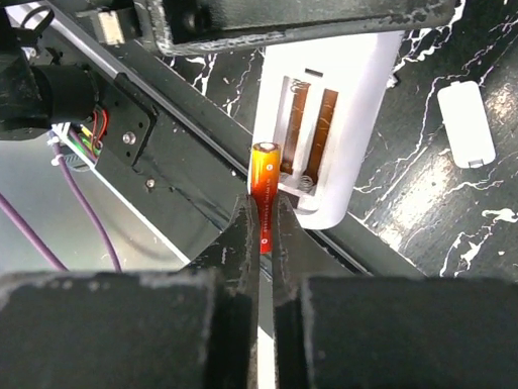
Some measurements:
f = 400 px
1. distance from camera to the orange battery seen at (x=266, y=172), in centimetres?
about 14 centimetres
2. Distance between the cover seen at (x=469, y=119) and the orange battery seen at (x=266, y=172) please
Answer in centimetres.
about 21 centimetres
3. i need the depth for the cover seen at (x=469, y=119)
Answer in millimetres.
about 284 millimetres
